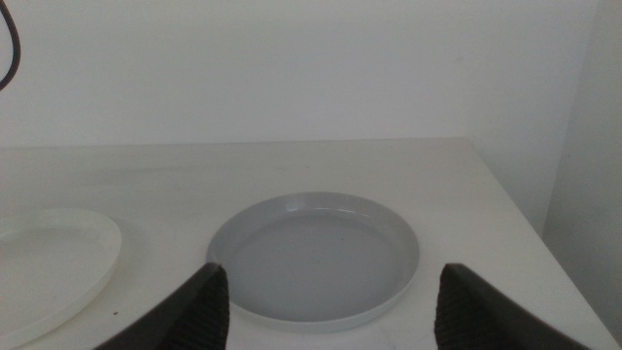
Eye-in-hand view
distance from camera to the point at (405, 208) (cm) = 47.4
camera range to the point at (16, 257) (cm) = 42.4
the point at (16, 257) ↔ the point at (320, 59) distance (cm) = 42.2
